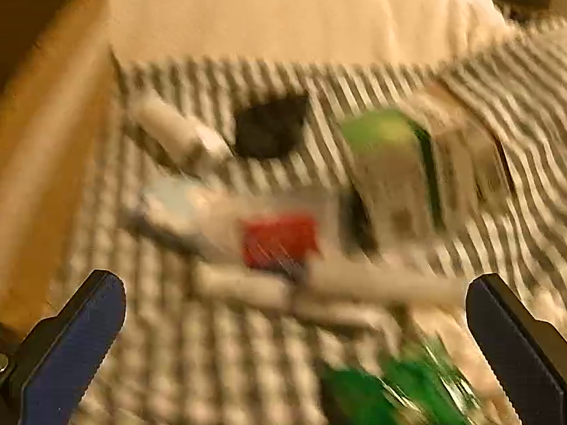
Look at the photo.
1. Is the black pouch less than 12 cm in width? (yes/no)
Yes.
2. Looking through the camera, how would the white bottle at (176, 128) have to move, left/right, up/down and forward/back, to end up at the black pouch at (271, 124)?
Right by 7.7 cm / up by 0.3 cm / forward by 1.6 cm.
